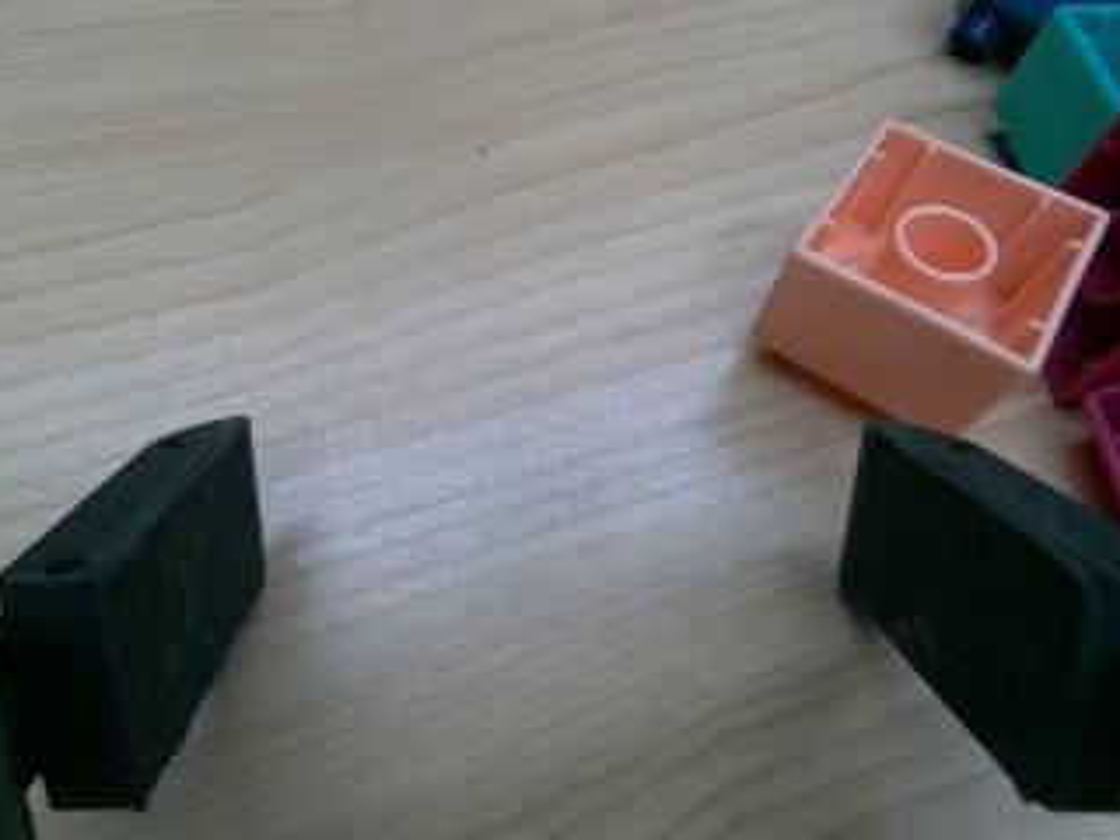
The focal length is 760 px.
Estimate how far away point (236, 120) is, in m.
0.144
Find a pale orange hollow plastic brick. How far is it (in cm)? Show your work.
Pixel: (925, 288)
Edges: (871, 402), (981, 163)
Size in pixels = √((981 − 871)² + (402 − 163)²) = 263 px
Actual size ≈ 3.6 cm
Depth = focal length × actual size / size in pixels = 760 × 3.6 / 263 = 10.4 cm
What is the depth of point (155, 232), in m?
0.131
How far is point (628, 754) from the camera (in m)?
0.092
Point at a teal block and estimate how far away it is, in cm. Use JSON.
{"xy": [1111, 54], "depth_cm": 12.6}
